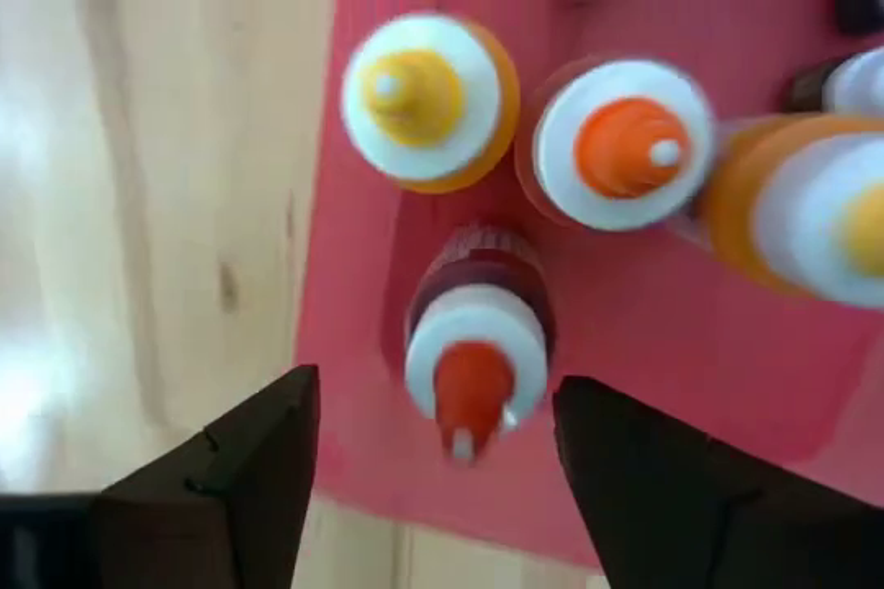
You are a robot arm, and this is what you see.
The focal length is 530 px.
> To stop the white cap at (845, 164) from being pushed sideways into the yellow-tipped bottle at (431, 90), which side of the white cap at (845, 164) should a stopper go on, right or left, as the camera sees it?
Left
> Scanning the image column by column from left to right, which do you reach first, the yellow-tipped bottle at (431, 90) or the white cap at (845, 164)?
The yellow-tipped bottle
